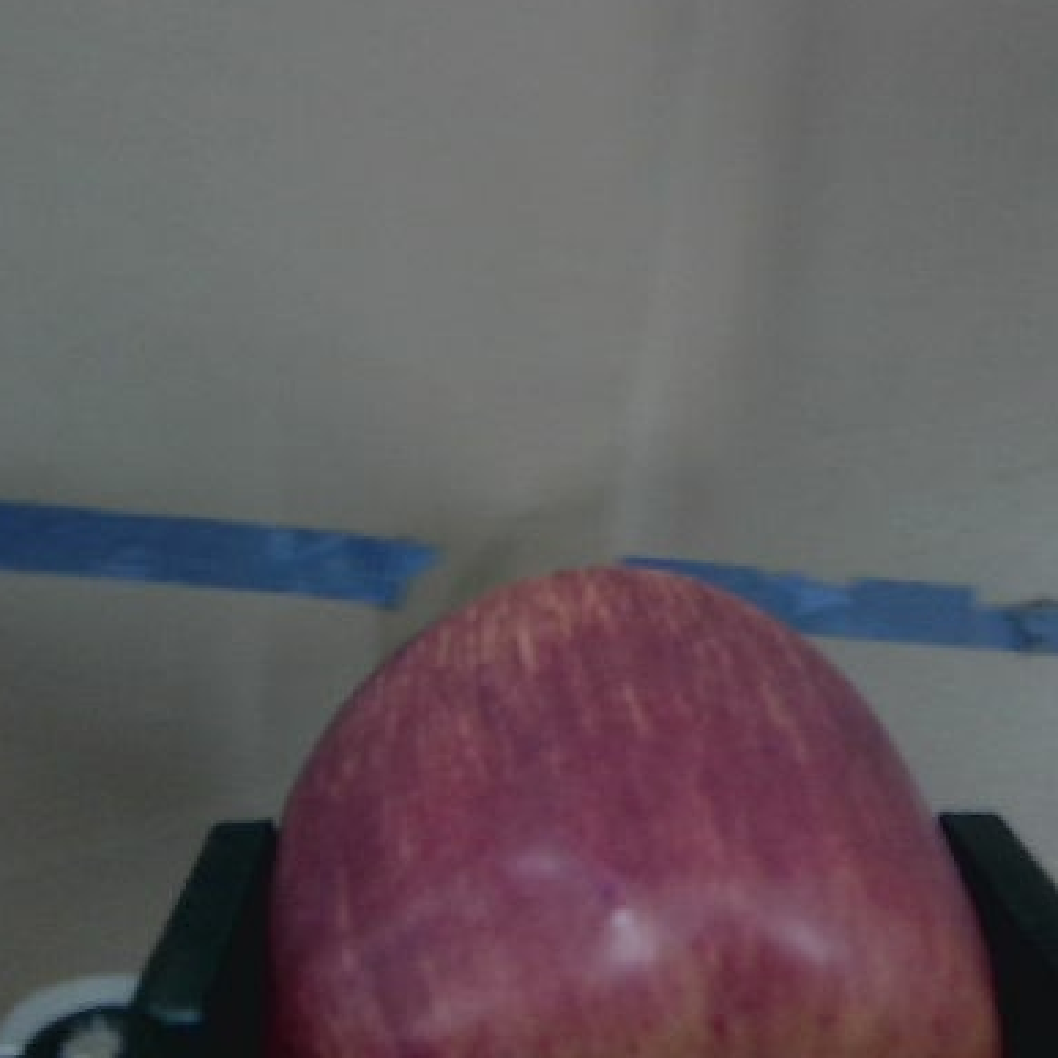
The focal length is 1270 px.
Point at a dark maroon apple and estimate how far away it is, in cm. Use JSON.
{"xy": [608, 818], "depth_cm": 11.9}
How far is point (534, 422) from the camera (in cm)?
18.9
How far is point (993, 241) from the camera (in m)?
0.196
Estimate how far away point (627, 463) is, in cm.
19.2
